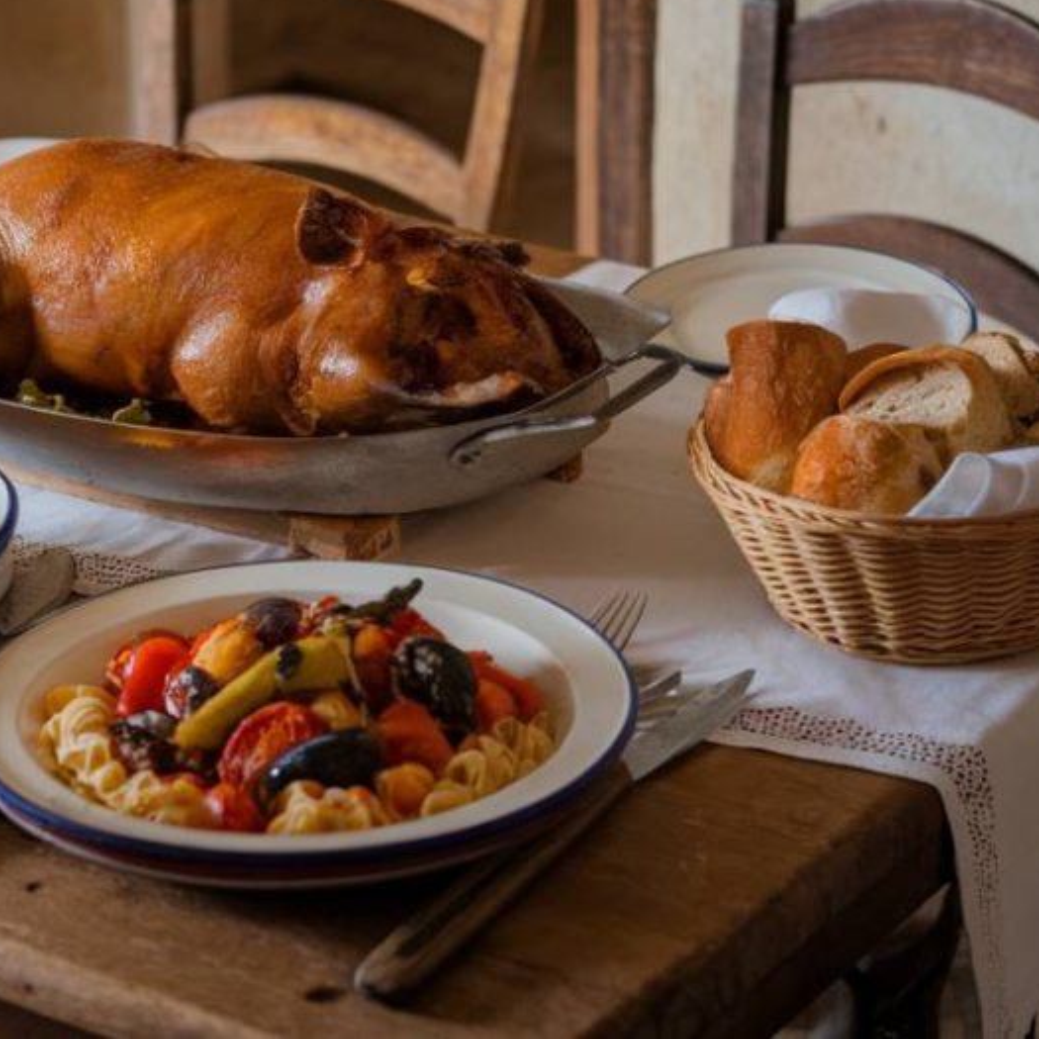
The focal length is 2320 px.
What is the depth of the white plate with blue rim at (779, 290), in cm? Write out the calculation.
Edges: (655, 314), (963, 290)
Real size ≈ 21.7 cm
Size in pixels = sqrt((963 - 655)^2 + (314 - 290)^2) = 309 px
Depth = focal length * real size / size in pixels = 2320 * 21.7 / 309 = 162.9 cm
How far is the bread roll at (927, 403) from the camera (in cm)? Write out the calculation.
Edges: (851, 377), (1012, 437)
Real size ≈ 8.9 cm
Size in pixels = sqrt((1012 - 851)^2 + (437 - 377)^2) = 172 px
Depth = focal length * real size / size in pixels = 2320 * 8.9 / 172 = 120.0 cm
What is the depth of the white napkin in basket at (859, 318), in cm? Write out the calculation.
Edges: (767, 315), (974, 322)
Real size ≈ 12.7 cm
Size in pixels = sqrt((974 - 767)^2 + (322 - 315)^2) = 207 px
Depth = focal length * real size / size in pixels = 2320 * 12.7 / 207 = 142.3 cm
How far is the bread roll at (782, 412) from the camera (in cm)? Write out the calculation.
Edges: (799, 321), (745, 481)
Real size ≈ 8.9 cm
Size in pixels = sqrt((799 - 745)^2 + (481 - 321)^2) = 169 px
Depth = focal length * real size / size in pixels = 2320 * 8.9 / 169 = 122.2 cm
